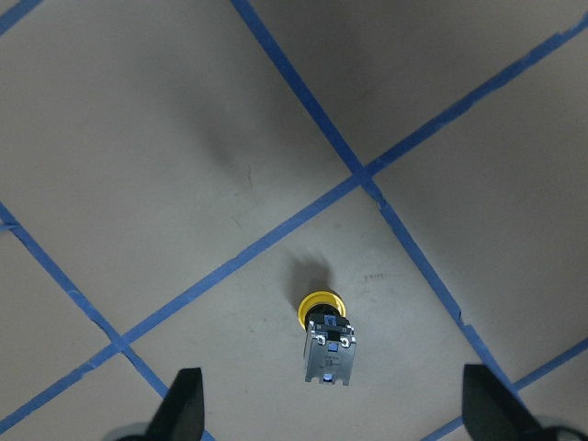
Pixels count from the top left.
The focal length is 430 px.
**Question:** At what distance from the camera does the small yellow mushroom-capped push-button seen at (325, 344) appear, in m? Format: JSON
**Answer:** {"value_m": 0.280}

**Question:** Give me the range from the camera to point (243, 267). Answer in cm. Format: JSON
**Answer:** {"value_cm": 34.6}

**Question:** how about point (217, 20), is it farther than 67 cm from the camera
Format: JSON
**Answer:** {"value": false}

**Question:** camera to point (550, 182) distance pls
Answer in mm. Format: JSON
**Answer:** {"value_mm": 338}

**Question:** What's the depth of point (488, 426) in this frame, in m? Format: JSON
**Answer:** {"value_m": 0.125}

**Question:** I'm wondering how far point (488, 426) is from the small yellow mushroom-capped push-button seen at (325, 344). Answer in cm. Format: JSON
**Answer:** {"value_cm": 16.1}

